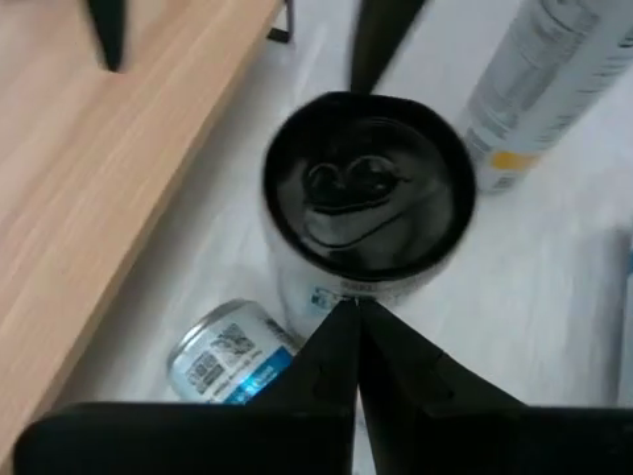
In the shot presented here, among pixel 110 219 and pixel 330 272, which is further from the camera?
pixel 110 219

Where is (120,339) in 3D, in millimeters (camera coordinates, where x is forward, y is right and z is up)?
(240, -111, -58)

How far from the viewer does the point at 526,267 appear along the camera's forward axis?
0.880 feet

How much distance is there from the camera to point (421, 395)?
60 millimetres

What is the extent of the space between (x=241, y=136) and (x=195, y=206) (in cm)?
6.0

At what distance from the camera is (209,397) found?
0.18 m

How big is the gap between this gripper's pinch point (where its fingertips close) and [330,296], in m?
0.008

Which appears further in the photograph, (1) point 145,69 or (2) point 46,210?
(1) point 145,69

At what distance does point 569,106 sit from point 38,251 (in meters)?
0.27

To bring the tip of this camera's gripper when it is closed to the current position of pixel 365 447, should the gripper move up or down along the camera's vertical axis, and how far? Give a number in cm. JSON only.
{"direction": "down", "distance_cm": 9.1}

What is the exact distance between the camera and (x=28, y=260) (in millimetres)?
208

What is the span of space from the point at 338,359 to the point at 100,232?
7.30 inches

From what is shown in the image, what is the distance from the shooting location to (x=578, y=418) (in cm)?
3.4

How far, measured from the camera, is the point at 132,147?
0.774ft

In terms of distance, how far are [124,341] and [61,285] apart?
0.171ft

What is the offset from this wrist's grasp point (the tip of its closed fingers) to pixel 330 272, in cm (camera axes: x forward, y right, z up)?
(-0.9, -0.6, 1.2)

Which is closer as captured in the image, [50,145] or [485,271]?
[50,145]

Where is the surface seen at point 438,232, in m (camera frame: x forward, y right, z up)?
(0.104, 0.030, 0.001)

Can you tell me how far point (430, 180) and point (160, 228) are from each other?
0.664 feet

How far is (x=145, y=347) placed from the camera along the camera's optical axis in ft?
0.78

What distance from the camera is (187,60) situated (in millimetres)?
261

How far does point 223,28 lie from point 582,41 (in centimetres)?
20.2

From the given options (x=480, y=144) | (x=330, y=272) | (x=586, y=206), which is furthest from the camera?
(x=586, y=206)

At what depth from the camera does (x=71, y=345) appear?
0.20 m

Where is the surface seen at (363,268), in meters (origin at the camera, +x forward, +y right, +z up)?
(0.101, 0.011, -0.007)

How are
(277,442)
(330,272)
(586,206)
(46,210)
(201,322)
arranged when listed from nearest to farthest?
(277,442)
(330,272)
(201,322)
(46,210)
(586,206)

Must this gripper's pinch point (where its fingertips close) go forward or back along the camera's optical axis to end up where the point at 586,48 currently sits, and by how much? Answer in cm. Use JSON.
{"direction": "forward", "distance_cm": 6.5}
